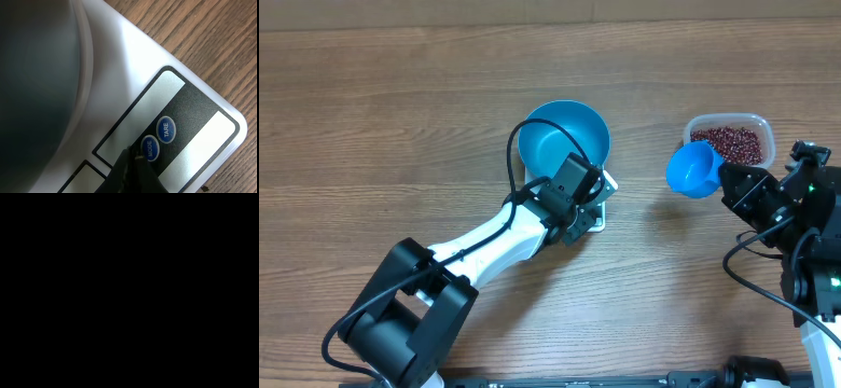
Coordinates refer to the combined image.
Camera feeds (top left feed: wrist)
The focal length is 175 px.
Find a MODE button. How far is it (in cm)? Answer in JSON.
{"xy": [150, 148], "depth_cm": 10.1}
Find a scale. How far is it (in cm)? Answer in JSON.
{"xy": [124, 59], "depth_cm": 10.1}
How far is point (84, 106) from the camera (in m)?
0.103
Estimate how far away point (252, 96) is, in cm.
10.9
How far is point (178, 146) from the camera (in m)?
0.100
